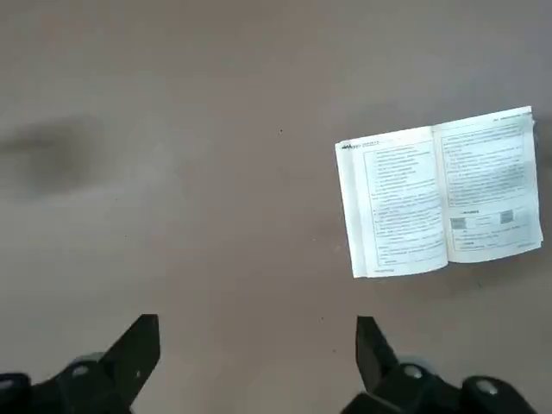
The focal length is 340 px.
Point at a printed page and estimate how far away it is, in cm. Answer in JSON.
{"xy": [388, 170], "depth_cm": 53.4}
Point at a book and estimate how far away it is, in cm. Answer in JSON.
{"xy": [440, 194], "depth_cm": 56.4}
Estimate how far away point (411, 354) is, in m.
0.620
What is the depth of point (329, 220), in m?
0.580
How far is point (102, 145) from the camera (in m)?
0.549
